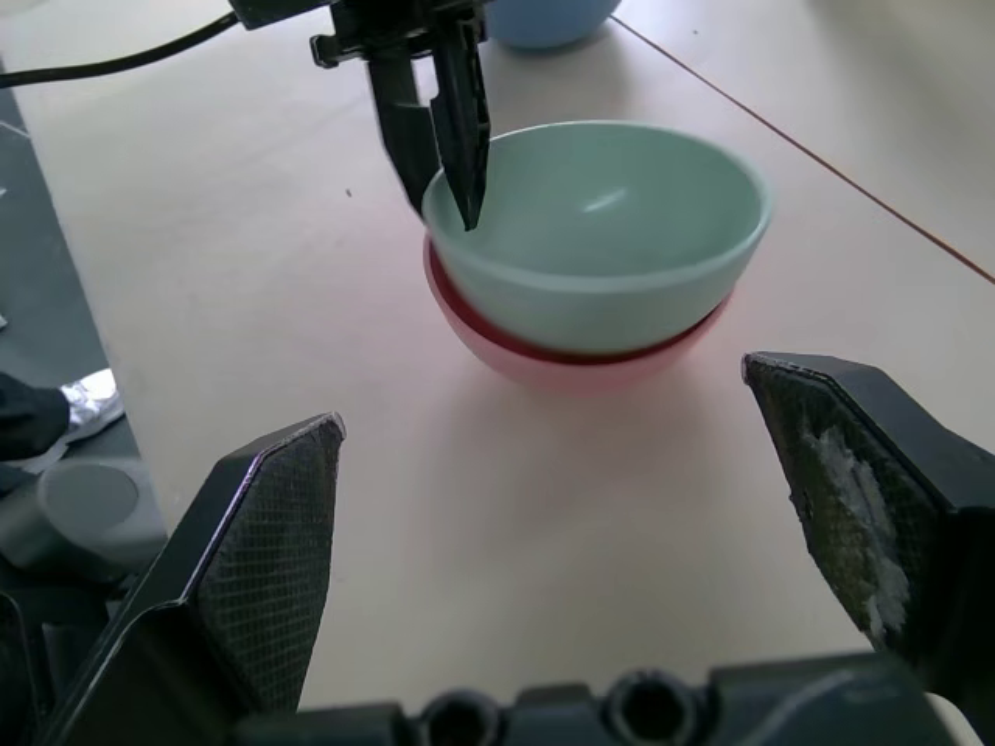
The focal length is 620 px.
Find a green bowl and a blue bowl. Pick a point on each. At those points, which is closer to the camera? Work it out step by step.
Green bowl: pixel (619, 229), depth ≈ 27.4 cm
Blue bowl: pixel (526, 24), depth ≈ 39.6 cm
Comparison: 27.4 < 39.6
Closer to the camera: green bowl
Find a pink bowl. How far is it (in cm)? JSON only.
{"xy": [540, 369], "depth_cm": 22.6}
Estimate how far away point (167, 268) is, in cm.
33.4
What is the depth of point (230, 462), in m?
0.08
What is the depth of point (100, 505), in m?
0.42
